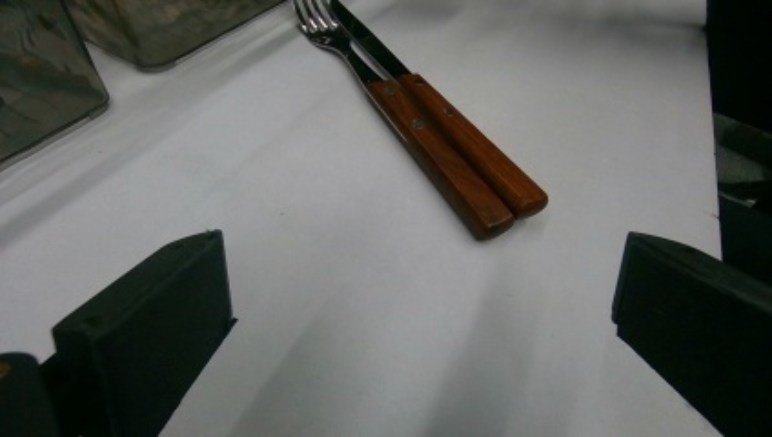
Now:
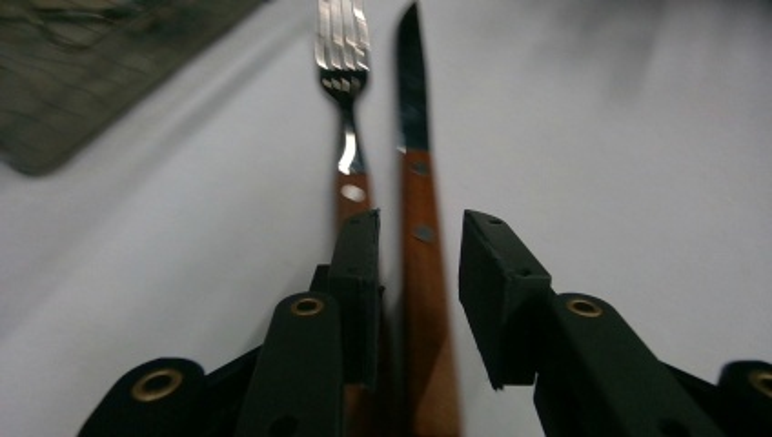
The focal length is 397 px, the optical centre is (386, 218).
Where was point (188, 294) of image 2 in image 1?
[264, 146]
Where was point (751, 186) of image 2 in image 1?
[672, 127]
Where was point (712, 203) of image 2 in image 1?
[644, 133]
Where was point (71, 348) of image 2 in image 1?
[180, 168]
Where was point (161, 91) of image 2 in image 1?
[237, 33]
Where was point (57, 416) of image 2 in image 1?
[173, 202]
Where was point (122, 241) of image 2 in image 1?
[214, 113]
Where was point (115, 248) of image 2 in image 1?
[209, 117]
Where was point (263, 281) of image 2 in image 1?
[318, 144]
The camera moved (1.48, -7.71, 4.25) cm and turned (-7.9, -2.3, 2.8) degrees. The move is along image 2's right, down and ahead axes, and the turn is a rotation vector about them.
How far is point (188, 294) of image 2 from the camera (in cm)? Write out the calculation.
In image 1: (264, 146)
Lens distortion: small
Corrected for the turn = (264, 146) rotated by (7.9, 2.3, -2.8) degrees = (273, 95)
Parallax in y = 95 - 294 = -199 px
Pixels from centre = 95 - 218 = -123 px
Depth = (focal length × move down - pixels from centre × move ahead) / parallax = (397 × (-7.71) - (-123) × 4.25) / (-199) = (-3060.87 - (-522.75)) / (-199) = -2538.12 / (-199) = 12.8 cm
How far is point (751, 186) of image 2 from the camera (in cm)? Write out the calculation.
In image 1: (672, 127)
Lens distortion: small
Corrected for the turn = (672, 127) rotated by (7.9, 2.3, -2.8) degrees = (704, 48)
Parallax in y = 48 - 186 = -138 px
Pixels from centre = 48 - 218 = -170 px
Depth = (focal length × move down - pixels from centre × move ahead) / parallax = (397 × (-7.71) - (-170) × 4.25) / (-138) = (-3060.87 - (-722.5)) / (-138) = -2338.37 / (-138) = 16.9 cm
